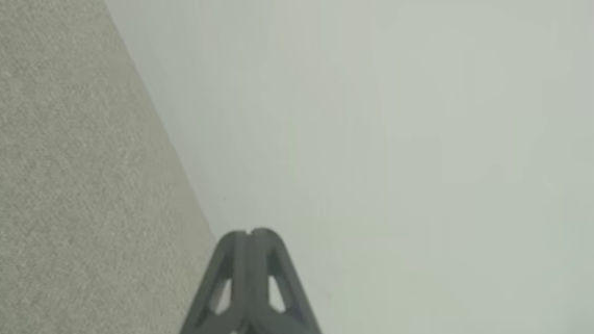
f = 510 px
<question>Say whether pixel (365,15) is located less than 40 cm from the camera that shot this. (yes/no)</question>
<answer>No.</answer>
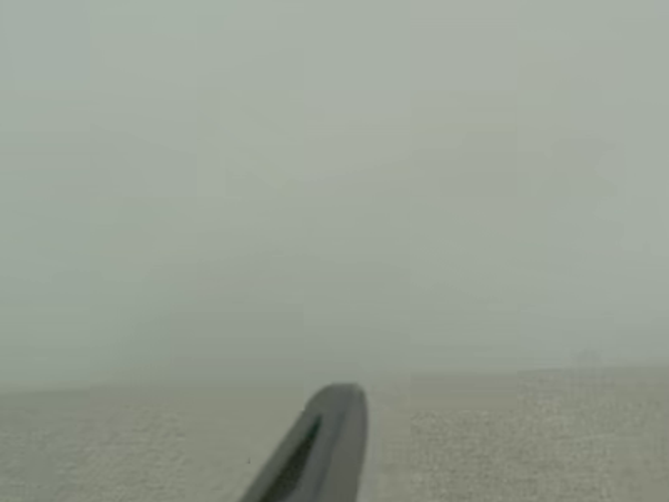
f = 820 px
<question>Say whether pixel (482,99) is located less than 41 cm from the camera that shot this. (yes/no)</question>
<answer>No.</answer>
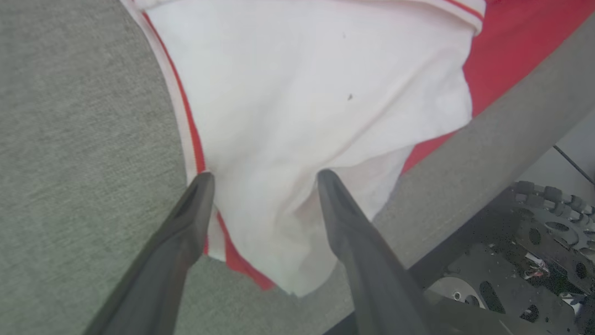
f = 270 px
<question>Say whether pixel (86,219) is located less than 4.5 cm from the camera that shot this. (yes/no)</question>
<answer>No.</answer>
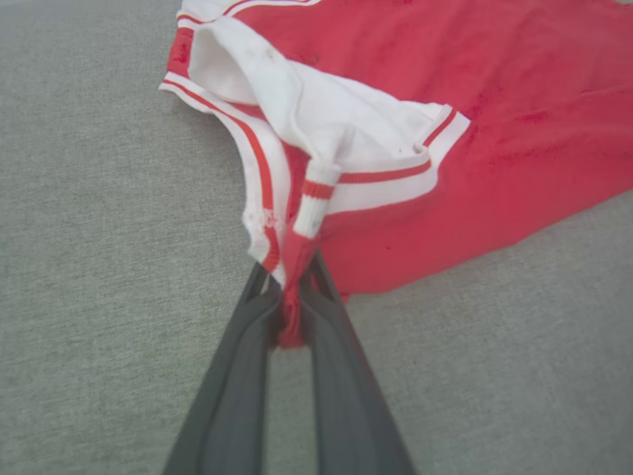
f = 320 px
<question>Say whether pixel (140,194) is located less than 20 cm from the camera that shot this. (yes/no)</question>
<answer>Yes.</answer>
